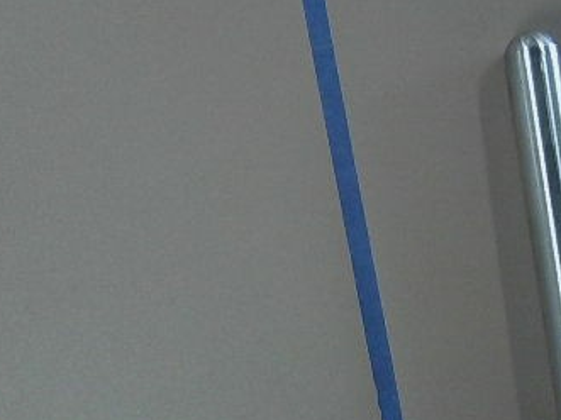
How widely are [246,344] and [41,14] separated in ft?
0.57

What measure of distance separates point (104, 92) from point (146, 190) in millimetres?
48

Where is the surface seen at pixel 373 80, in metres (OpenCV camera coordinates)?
(0.042, -0.058, 0.351)

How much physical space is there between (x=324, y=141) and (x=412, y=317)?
0.09m

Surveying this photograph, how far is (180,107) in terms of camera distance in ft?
1.18

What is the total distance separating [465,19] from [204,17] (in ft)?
0.38

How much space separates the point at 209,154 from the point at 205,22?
59 mm

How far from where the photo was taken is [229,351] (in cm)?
37.0

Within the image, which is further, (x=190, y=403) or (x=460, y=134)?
(x=190, y=403)

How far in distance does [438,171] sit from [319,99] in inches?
2.49

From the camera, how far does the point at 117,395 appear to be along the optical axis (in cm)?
37.6

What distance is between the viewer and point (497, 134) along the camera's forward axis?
0.35m

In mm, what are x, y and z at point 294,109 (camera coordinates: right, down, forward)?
(6, -46, 355)

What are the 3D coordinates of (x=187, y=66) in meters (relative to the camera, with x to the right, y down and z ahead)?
(-0.042, -0.064, 0.357)

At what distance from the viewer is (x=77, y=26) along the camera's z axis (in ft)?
1.18

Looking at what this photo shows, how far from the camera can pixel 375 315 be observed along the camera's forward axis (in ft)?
1.19

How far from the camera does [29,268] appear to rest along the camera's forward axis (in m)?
0.37

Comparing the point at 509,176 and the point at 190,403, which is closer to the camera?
the point at 509,176

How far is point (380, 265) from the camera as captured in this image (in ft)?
1.18

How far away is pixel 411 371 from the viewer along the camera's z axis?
36.4cm
